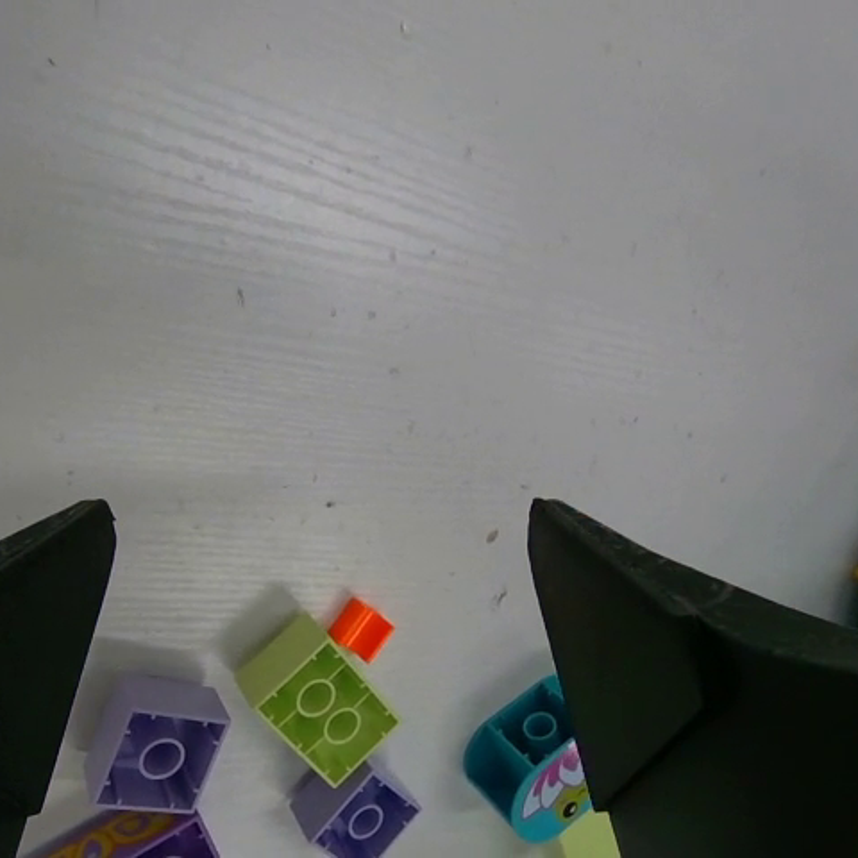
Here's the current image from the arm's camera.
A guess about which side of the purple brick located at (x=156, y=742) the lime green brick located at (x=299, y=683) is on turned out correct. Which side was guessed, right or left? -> right
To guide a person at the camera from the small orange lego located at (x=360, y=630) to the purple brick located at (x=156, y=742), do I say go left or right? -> left
